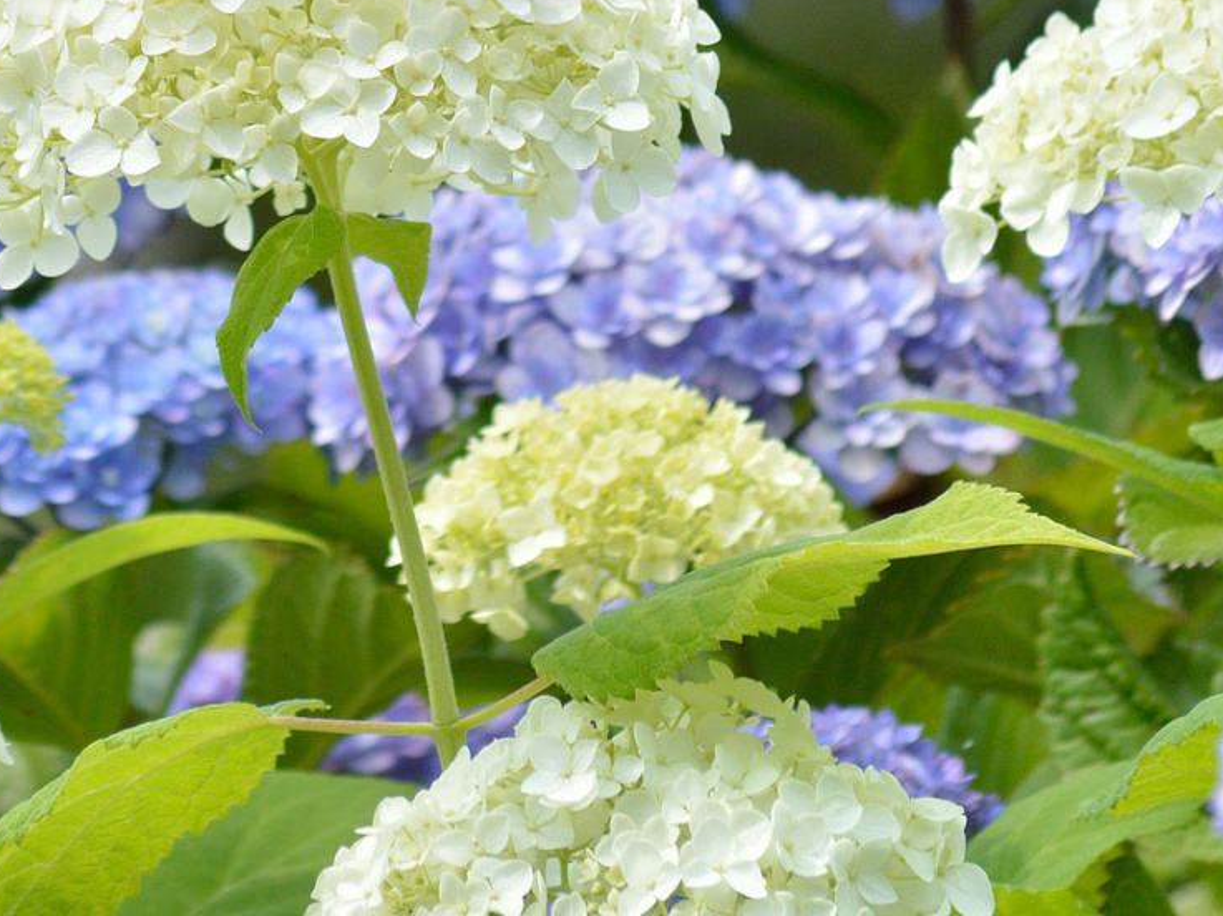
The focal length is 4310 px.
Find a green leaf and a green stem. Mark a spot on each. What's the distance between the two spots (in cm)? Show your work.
Green leaf: pixel (787, 586), depth: about 74.9 cm
Green stem: pixel (399, 493), depth: about 74.2 cm
Difference across the image: about 7.0 cm
Depth difference = 74.9 - 74.2 = 0.7 cm
Distance = sqrt(difference across the image^2 + depth difference^2) = sqrt(7.0^2 + 0.7^2) = 7.0 cm
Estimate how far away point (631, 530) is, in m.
0.79
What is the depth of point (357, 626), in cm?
92.5
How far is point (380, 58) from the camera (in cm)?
71.0
